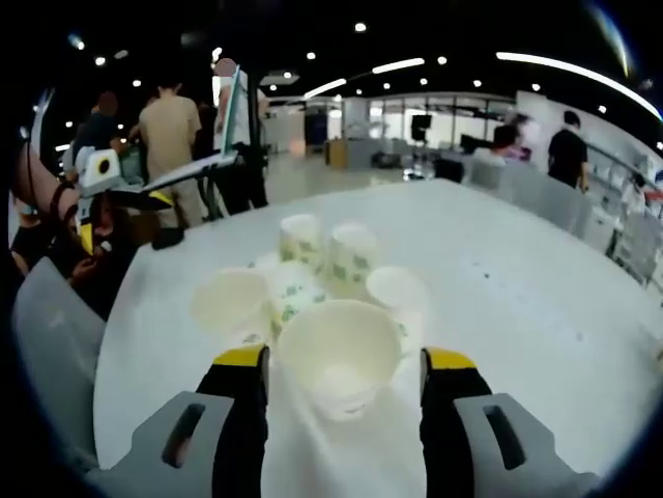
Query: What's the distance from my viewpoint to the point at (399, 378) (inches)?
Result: The point at (399, 378) sits about 6.8 in away.
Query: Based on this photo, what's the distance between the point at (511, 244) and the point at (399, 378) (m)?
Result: Around 0.415 m, point to point.
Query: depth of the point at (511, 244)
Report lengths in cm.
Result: Roughly 38.9 cm from the viewpoint.
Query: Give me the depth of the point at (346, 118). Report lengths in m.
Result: The point at (346, 118) sits about 4.739 m away.
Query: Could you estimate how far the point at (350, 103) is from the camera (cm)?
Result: 455.5 cm, roughly.
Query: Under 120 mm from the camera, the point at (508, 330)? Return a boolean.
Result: false
